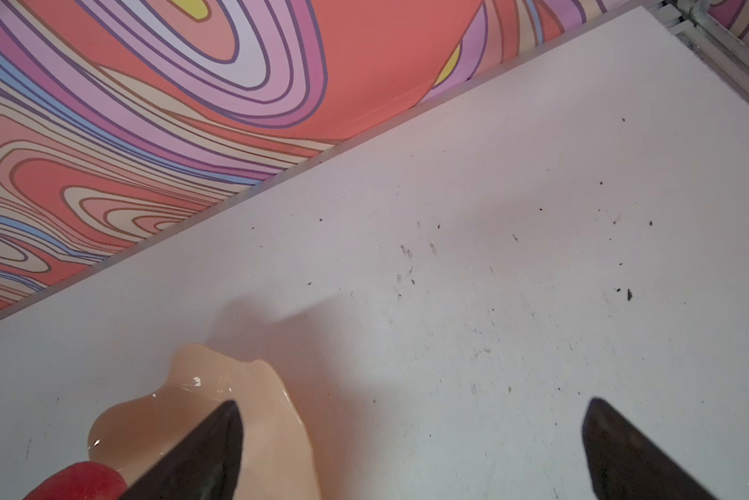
Q1. Tell me the sideways distance I'd have to cover to line up with the red fruit. Reply in plain English.
A1. About 189 millimetres left.

Q2. Would the red fruit remain out ahead of the end effector after it moves 20 millimetres forward? (yes/no)
A2. yes

